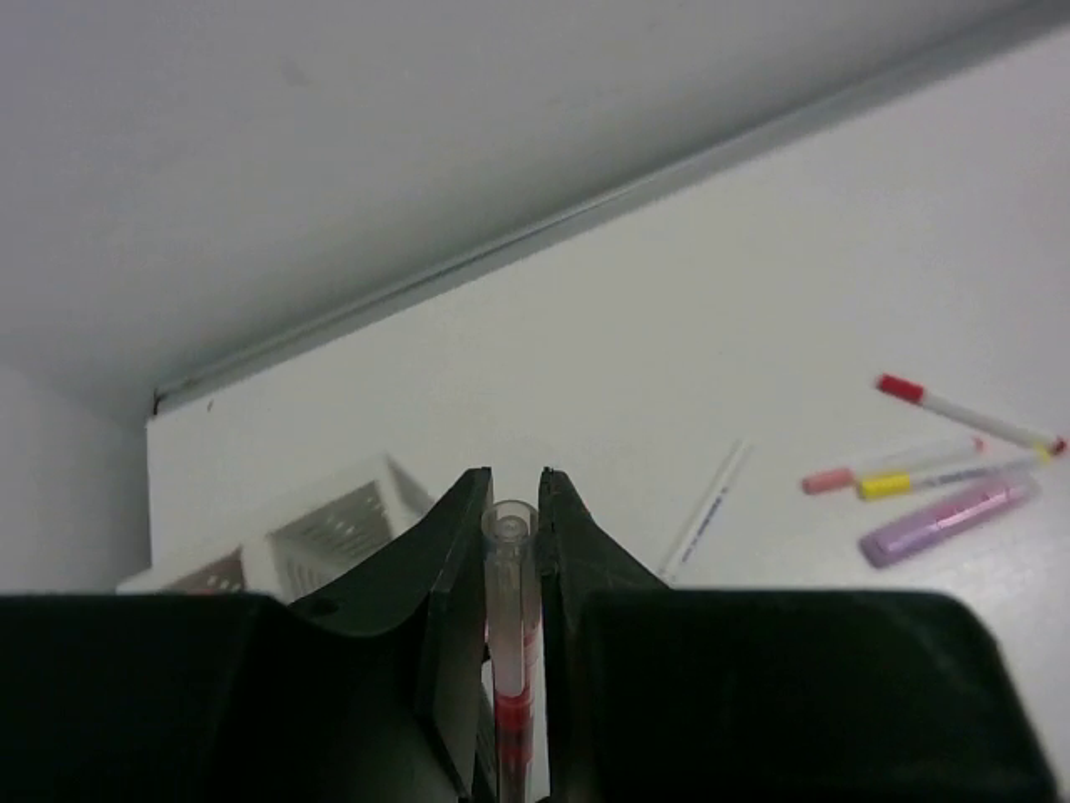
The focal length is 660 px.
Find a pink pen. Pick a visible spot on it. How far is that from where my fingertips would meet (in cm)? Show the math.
Where the fingertips would meet: at (511, 483), depth ≈ 14.9 cm
Pink pen: at (997, 494), depth ≈ 43.4 cm
Ahead = object depth − fingertip depth = 43.4 − 14.9 = 28.5 cm
Right of the fingertips ≈ 31.2 cm
Down from the fingertips ≈ 4.3 cm
Distance = √(ahead² + right² + down²) = √(28.5² + 31.2² + 4.3²) = 42.5 cm
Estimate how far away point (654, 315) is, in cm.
56.5
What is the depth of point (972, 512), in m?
0.43
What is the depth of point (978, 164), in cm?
56.3
